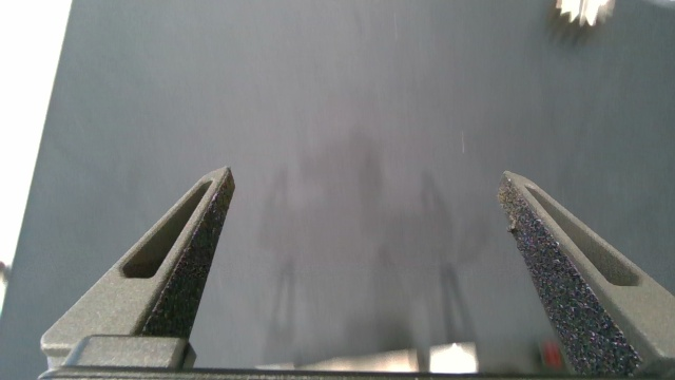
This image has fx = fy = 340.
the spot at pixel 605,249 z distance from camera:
8.7 centimeters
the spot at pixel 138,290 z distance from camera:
7.2 centimeters
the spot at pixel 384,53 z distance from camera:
29.0 centimeters
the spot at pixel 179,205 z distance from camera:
9.8 centimeters
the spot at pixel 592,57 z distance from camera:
27.1 centimeters
